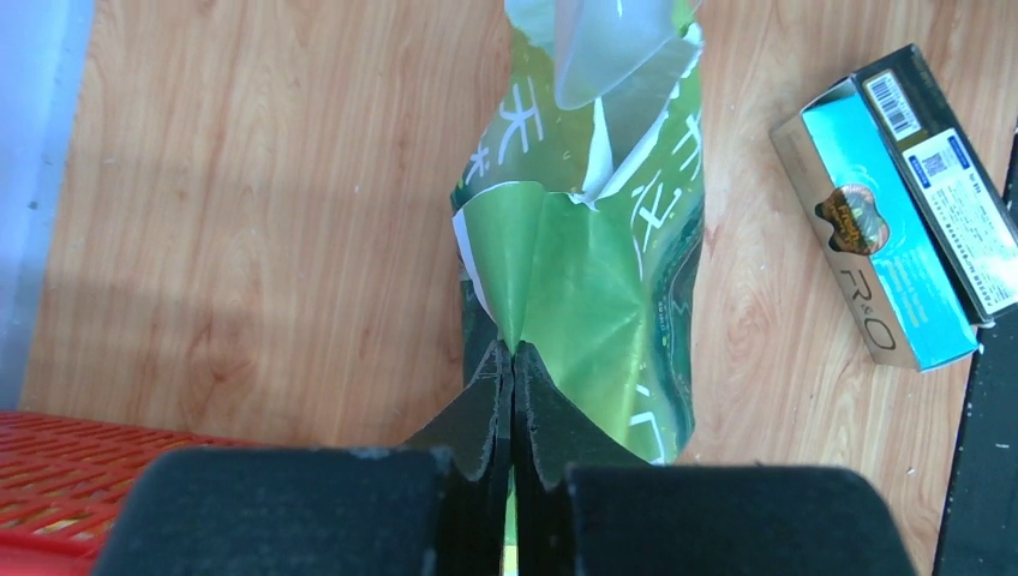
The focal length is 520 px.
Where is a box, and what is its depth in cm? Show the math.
Pixel: (914, 227)
Edges: (844, 80), (971, 350)
Apparent size = sqrt((971 - 844)^2 + (350 - 80)^2) = 298 px
Physical size ≈ 19.3 cm
Depth = focal length * physical size / apparent size = 520 * 19.3 / 298 = 33.7 cm
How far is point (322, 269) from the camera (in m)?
0.394
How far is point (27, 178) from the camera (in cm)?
41.2
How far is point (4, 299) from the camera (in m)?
0.412
